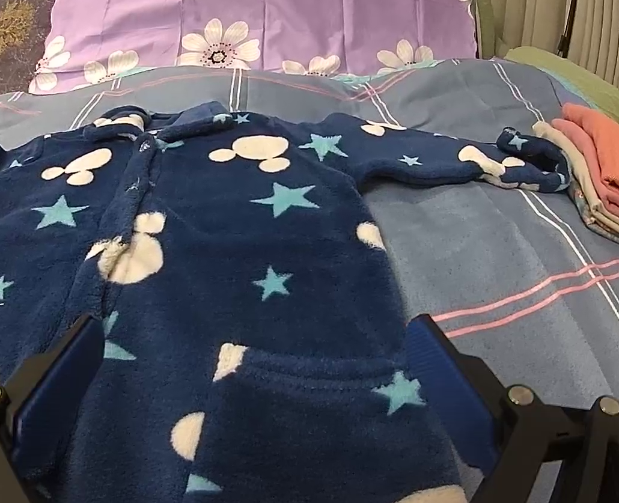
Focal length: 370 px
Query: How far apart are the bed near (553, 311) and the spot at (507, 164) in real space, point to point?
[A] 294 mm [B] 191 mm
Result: [B] 191 mm
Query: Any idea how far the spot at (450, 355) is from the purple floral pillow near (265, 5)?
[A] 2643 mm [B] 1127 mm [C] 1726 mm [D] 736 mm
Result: [B] 1127 mm
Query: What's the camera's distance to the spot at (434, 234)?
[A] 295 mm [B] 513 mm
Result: [A] 295 mm
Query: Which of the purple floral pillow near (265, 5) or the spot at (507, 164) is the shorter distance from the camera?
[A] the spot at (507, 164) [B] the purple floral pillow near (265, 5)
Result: [A] the spot at (507, 164)
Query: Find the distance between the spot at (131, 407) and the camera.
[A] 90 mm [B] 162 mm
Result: [B] 162 mm
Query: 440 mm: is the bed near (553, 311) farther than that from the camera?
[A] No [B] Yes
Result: [A] No
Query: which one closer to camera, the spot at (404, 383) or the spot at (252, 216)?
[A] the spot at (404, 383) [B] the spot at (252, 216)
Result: [A] the spot at (404, 383)
